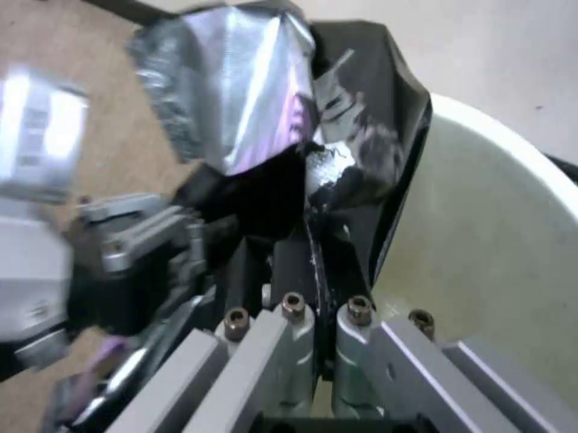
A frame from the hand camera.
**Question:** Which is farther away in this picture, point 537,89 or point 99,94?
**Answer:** point 99,94

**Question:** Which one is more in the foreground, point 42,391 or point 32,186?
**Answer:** point 32,186

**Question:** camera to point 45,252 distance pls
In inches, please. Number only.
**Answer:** 5.8

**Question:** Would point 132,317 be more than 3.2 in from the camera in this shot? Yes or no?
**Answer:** Yes.

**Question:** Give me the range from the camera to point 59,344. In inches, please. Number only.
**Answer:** 6.0

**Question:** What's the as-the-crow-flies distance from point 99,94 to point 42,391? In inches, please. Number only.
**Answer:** 19.9

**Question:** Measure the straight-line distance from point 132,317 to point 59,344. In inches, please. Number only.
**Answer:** 1.4

